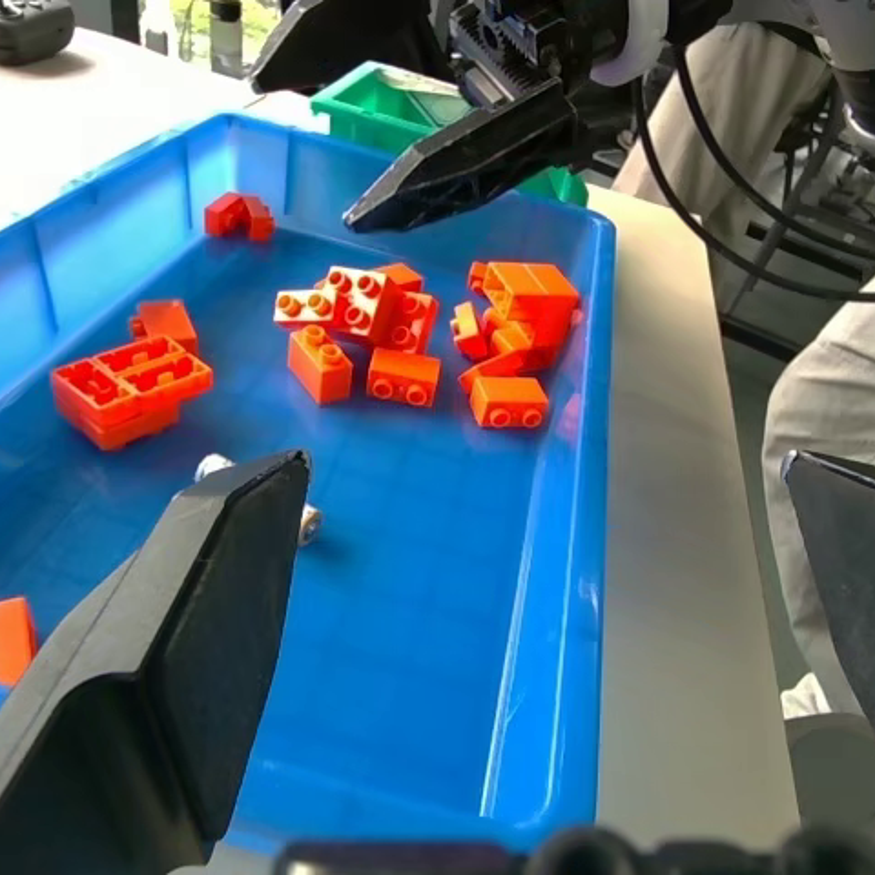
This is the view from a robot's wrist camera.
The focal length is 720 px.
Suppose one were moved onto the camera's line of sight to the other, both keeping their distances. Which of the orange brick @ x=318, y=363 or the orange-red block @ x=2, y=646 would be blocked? the orange brick
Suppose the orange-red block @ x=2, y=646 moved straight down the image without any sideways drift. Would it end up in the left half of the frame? yes
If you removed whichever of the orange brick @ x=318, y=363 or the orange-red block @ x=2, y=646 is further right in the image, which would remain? the orange-red block
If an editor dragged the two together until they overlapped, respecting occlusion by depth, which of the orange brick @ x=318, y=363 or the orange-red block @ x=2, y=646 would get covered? the orange brick
